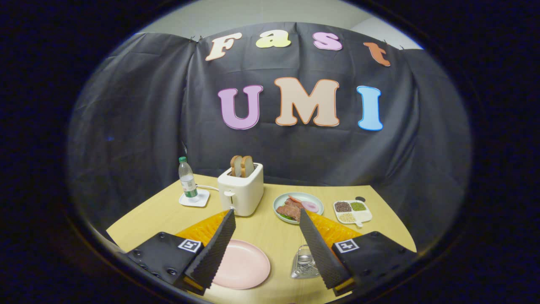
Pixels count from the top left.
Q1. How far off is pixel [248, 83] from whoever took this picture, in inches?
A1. 28.9

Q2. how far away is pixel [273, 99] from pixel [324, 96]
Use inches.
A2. 11.2

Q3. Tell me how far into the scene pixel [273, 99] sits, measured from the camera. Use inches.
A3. 28.6

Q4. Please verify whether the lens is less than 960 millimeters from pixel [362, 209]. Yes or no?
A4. yes

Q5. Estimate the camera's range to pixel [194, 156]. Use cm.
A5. 91.3

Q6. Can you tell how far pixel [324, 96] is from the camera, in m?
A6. 0.660

